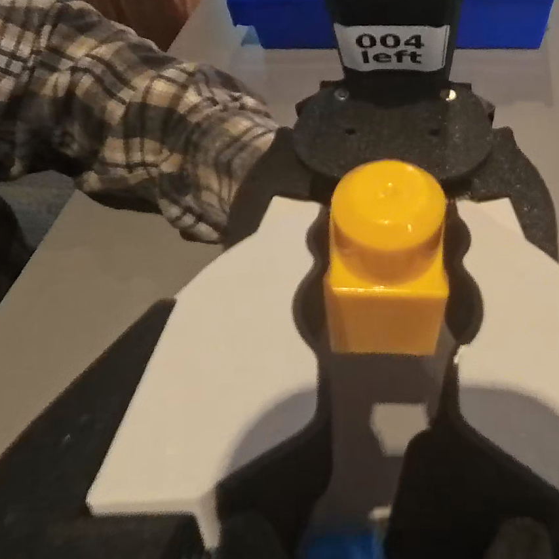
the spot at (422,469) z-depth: 262 mm.
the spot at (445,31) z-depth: 164 mm.
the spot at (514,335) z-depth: 81 mm.
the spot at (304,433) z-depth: 72 mm.
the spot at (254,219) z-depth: 182 mm.
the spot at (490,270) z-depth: 96 mm.
